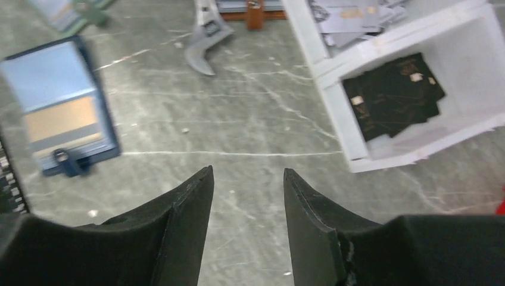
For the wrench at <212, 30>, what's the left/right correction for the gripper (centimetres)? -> Should be 5.1 centimetres to the left.
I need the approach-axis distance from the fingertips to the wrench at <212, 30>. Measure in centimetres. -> 23.3 centimetres from the fingertips.
